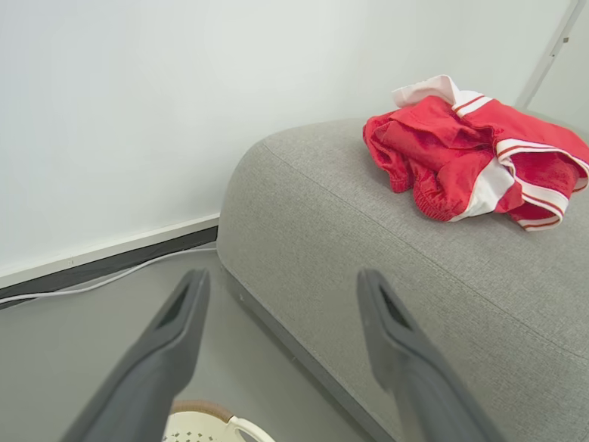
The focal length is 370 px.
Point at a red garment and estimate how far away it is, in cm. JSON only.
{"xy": [484, 160], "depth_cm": 35.3}
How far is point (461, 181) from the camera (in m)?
0.36
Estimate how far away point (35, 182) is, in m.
0.48
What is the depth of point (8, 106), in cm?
40.7
